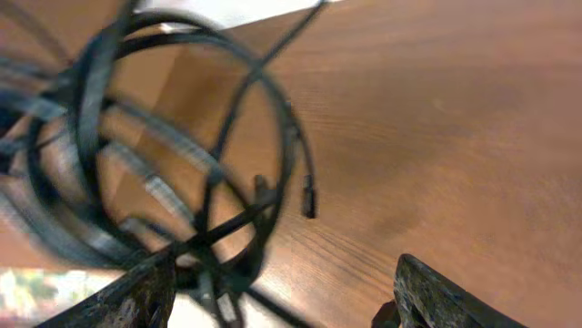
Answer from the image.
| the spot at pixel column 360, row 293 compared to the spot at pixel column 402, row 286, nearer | The spot at pixel column 402, row 286. |
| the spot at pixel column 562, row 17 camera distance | 11.5 inches. |
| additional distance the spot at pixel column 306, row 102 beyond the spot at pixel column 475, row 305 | 17.3 inches. |
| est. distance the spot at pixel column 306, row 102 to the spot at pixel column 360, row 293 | 12.1 inches. |
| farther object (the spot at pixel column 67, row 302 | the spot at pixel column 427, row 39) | The spot at pixel column 67, row 302. |
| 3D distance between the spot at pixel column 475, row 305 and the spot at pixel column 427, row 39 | 15.9 inches. |
